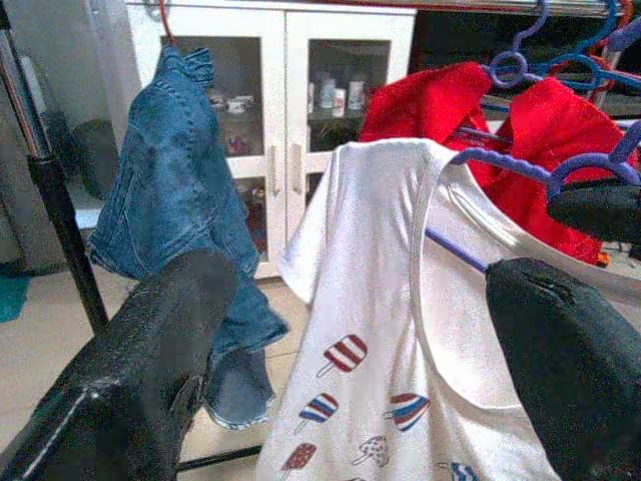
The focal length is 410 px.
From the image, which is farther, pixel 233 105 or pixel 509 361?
pixel 233 105

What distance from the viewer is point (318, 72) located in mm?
1150

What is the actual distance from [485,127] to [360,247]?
28.4 centimetres

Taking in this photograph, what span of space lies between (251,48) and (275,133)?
0.229 metres

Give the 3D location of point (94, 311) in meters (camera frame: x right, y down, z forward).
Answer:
(-0.325, 0.102, 0.562)

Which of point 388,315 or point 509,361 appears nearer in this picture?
point 509,361

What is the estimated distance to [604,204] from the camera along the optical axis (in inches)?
7.58

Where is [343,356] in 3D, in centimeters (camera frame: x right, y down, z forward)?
(1.5, 11.0, 37.7)

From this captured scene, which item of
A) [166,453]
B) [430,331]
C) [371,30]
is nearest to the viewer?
[166,453]

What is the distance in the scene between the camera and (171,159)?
38.1 centimetres

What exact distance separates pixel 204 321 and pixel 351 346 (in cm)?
30.4

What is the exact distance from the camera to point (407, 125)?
0.553 meters

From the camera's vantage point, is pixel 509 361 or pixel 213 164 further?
pixel 213 164

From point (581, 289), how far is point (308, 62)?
45.57 inches

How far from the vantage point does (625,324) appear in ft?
0.225

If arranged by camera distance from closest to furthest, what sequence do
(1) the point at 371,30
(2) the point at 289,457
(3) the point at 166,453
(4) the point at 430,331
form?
(3) the point at 166,453, (4) the point at 430,331, (2) the point at 289,457, (1) the point at 371,30

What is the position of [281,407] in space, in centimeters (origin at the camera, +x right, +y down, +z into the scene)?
(-5.2, 19.4, 46.3)

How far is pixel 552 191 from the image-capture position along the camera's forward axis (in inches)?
11.36

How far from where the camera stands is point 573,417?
0.070 m

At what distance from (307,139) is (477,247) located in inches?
39.17

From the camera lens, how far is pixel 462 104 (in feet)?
1.666

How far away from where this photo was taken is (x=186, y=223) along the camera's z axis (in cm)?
39.9

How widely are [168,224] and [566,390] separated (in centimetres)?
37.6
